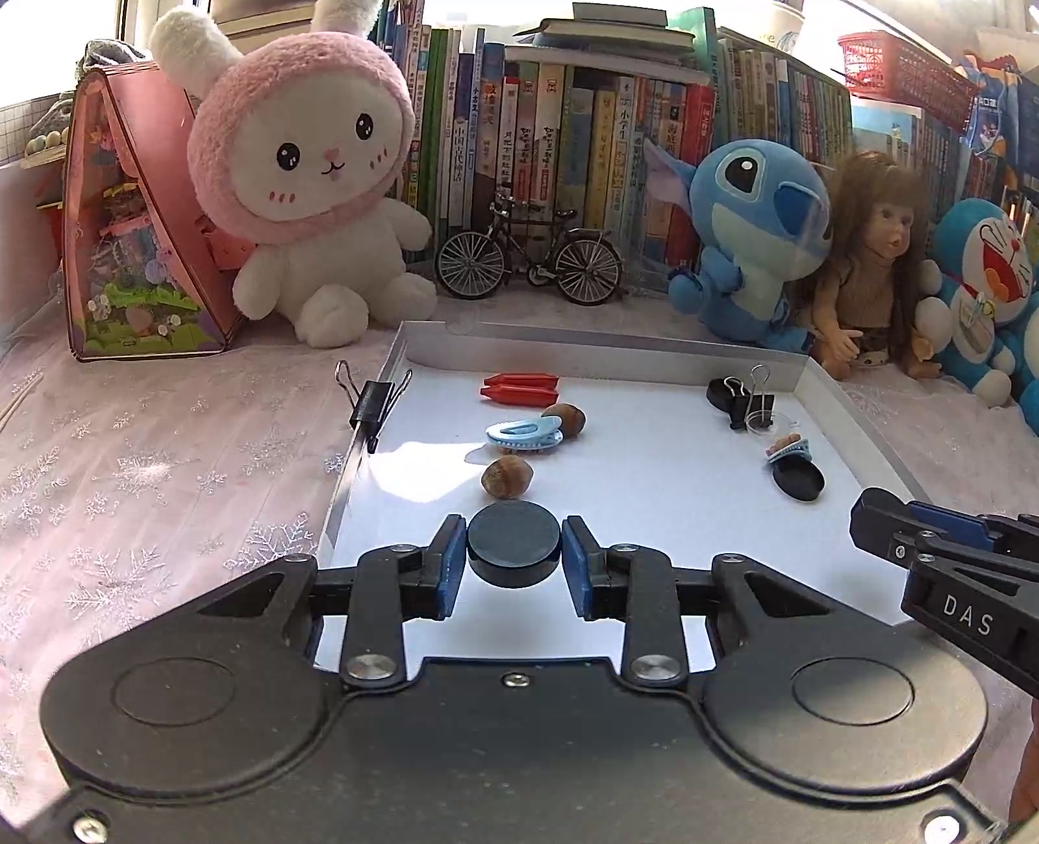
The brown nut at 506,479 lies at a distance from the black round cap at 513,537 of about 3 inches.
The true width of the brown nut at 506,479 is 1 inch.
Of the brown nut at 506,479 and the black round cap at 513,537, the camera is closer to the black round cap.
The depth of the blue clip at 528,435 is 10 inches.
